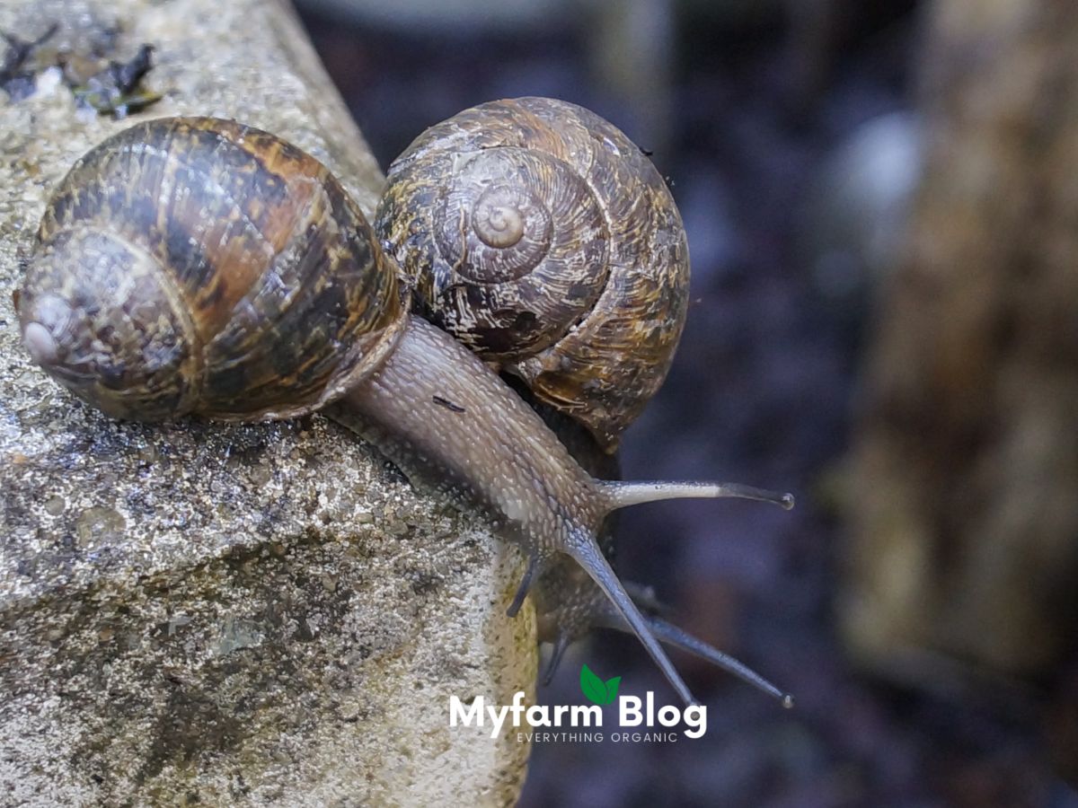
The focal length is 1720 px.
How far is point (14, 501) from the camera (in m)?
0.148
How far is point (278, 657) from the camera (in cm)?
15.6
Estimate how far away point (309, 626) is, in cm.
15.7
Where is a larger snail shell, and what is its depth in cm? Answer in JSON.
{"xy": [222, 279], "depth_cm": 14.5}
